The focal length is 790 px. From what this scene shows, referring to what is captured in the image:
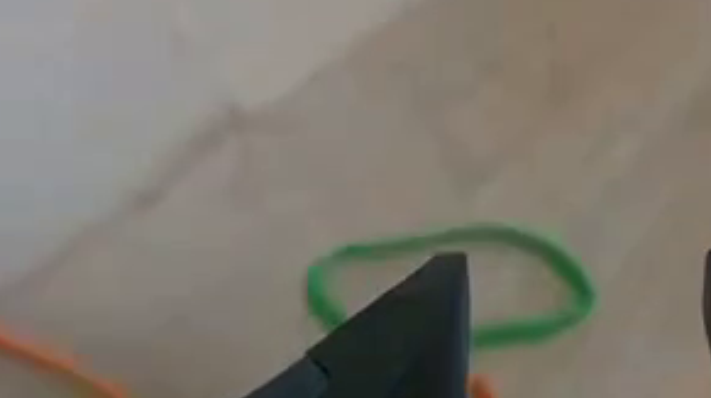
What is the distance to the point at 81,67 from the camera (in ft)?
0.547

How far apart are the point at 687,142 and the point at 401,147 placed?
10.2 cm

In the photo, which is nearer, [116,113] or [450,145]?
[116,113]

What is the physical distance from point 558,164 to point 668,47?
2.47 inches

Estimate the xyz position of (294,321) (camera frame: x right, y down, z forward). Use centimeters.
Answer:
(-1.2, 2.6, 17.8)

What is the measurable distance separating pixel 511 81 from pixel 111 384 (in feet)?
0.391

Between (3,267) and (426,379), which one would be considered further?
(3,267)

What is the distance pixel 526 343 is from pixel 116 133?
10.8cm

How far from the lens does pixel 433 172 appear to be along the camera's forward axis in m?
0.196

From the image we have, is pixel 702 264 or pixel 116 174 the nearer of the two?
pixel 116 174

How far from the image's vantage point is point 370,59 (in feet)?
0.632

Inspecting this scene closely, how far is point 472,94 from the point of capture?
0.668 feet

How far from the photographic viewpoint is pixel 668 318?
22.2cm

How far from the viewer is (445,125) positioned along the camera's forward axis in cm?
19.9

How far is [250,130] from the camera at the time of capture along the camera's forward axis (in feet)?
0.587

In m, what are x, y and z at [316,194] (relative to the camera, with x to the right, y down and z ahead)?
(-0.008, -0.001, 0.183)

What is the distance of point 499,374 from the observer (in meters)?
0.197
